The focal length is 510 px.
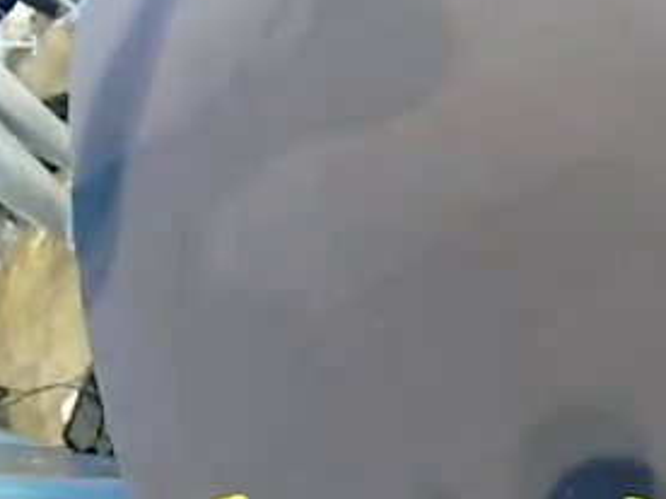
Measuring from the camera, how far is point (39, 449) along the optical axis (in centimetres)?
63.7

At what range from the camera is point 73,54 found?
71.7 cm

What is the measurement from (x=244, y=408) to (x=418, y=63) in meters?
0.277

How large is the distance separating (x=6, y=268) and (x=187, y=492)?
7.851ft

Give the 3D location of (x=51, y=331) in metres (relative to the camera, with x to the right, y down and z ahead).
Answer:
(-1.113, 0.269, 1.751)

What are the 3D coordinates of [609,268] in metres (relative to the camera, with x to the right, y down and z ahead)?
(0.151, 0.008, 0.250)

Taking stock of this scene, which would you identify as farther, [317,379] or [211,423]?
[211,423]

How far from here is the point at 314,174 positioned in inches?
14.45

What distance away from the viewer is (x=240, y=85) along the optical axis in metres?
0.451

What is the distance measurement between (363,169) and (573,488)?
242mm

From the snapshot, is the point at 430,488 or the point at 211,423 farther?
the point at 211,423

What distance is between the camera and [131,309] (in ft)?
1.342

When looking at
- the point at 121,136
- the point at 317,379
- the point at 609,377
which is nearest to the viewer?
the point at 609,377

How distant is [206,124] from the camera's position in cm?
45.1

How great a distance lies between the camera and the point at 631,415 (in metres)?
0.216

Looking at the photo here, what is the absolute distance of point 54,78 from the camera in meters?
2.737

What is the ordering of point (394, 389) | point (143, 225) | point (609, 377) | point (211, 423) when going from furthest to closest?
point (143, 225), point (211, 423), point (394, 389), point (609, 377)

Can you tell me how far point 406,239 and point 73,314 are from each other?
172.9 cm

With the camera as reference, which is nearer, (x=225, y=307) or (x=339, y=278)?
(x=339, y=278)

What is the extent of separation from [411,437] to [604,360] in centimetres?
11.5

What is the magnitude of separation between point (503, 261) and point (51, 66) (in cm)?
351.6

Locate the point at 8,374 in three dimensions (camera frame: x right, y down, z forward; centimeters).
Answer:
(-146.6, 47.2, 186.8)

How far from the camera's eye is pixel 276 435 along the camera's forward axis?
0.305 m
